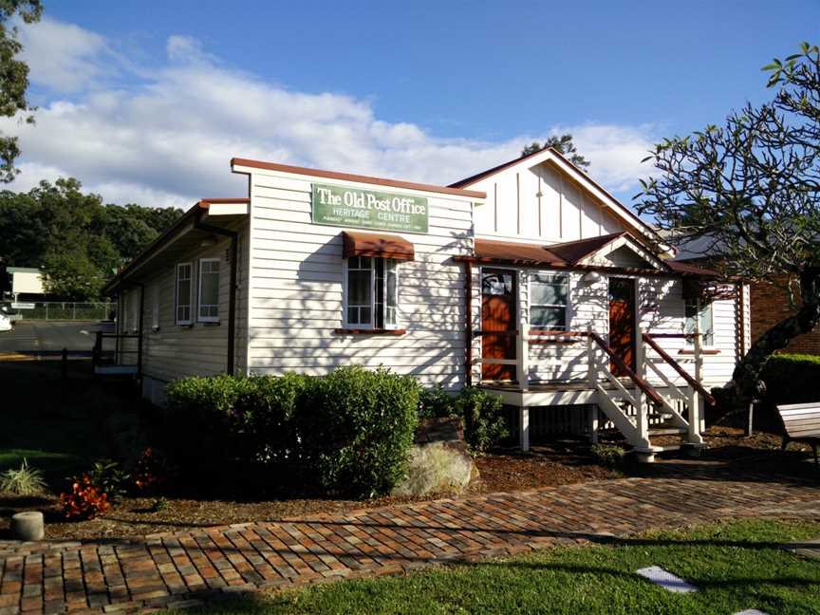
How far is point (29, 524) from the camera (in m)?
5.71
